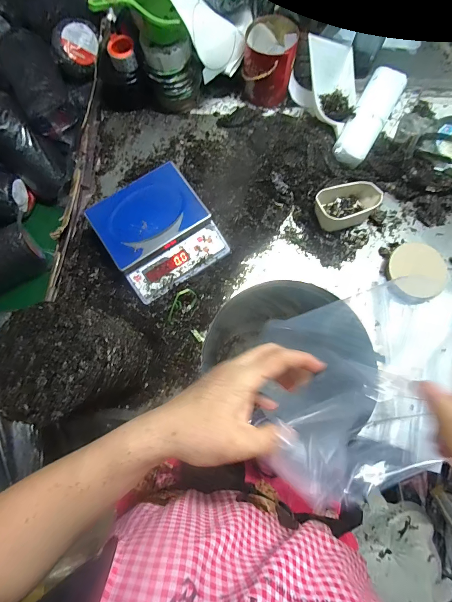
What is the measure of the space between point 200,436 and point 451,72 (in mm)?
1369

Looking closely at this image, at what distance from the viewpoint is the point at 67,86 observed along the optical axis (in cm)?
133.2

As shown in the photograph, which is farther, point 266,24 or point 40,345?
point 266,24

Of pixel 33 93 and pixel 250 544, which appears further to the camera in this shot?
pixel 33 93

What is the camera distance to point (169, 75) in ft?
2.840

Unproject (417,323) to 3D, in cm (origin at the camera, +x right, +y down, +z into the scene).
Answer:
(50.4, 6.1, 80.8)

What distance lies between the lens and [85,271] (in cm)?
85.3

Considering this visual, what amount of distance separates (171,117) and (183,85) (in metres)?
0.103

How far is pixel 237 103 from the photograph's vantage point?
98.5 centimetres

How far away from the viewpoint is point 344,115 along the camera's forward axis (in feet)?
3.039

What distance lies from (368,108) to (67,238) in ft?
3.174

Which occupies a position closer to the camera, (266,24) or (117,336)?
(117,336)

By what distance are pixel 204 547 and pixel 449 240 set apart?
0.995m

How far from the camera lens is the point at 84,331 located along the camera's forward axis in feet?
1.794

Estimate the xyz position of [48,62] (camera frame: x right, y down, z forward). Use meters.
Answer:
(-0.776, -1.040, 1.337)

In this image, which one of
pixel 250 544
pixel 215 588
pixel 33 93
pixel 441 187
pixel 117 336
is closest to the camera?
pixel 215 588

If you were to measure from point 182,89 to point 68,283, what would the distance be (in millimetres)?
659

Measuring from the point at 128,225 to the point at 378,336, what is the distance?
0.726m

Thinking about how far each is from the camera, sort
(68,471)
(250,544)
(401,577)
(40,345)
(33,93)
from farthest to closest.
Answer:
1. (33,93)
2. (401,577)
3. (40,345)
4. (250,544)
5. (68,471)

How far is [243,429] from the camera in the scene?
0.234 meters

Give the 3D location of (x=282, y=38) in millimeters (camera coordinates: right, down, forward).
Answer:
(165, -768, 896)

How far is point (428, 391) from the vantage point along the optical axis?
22.6 centimetres

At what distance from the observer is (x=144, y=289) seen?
809mm
